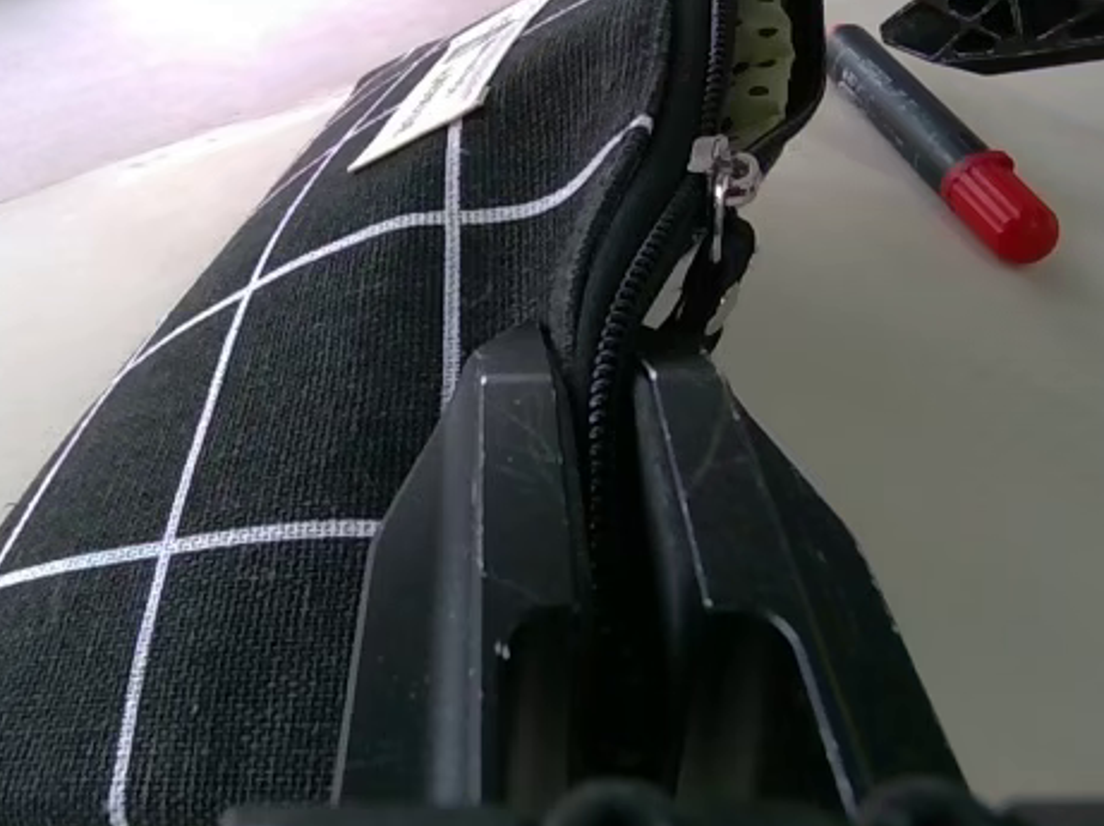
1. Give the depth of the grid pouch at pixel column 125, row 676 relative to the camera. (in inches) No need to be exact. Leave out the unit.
4
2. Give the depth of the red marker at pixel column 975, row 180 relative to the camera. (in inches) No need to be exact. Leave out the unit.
10
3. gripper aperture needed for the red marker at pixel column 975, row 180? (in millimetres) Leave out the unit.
18
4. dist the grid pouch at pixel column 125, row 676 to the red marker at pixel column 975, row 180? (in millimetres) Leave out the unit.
232
